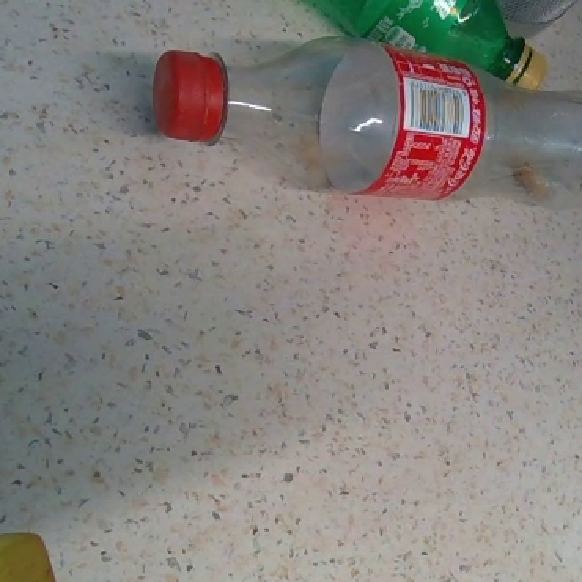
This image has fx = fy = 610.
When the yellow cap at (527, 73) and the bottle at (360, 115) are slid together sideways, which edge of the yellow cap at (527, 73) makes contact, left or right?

Left

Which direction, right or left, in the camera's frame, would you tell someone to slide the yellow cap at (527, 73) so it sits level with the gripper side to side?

Left

